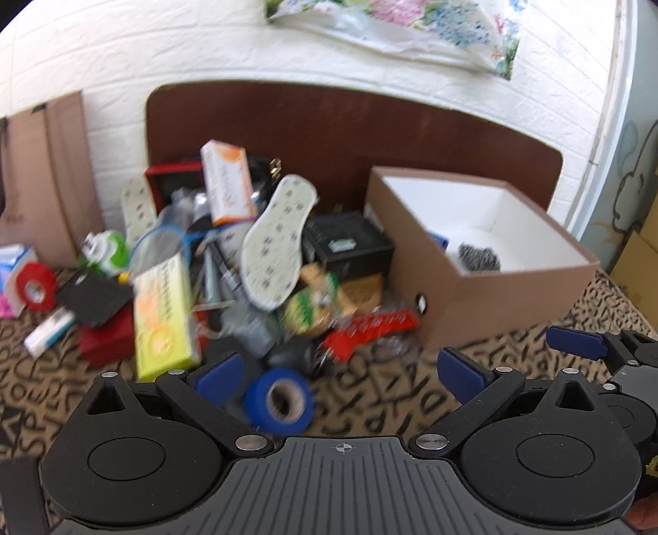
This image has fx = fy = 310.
What's the z-distance of the spotted insole at pixel 276,239 from the camera?
(A) 155.3 centimeters
(B) 36.9 centimeters
(C) 75.7 centimeters
(B)
Is the orange-white carton at pixel 226,185 less than 70 centimeters away from where the picture was taken?
(A) No
(B) Yes
(B)
Checking: how far is the red wrapper at pixel 370,329 from my camera right now?
(A) 56.8 centimeters
(B) 34.2 centimeters
(B)
distance from camera to the blue tape roll at pixel 280,399?
(A) 25.4 centimeters
(B) 12.4 centimeters
(A)
Measure the straight-line distance from the blue tape roll at pixel 280,399 to the spotted insole at pixel 276,239.
(A) 19.5 centimeters
(B) 9.2 centimeters
(A)
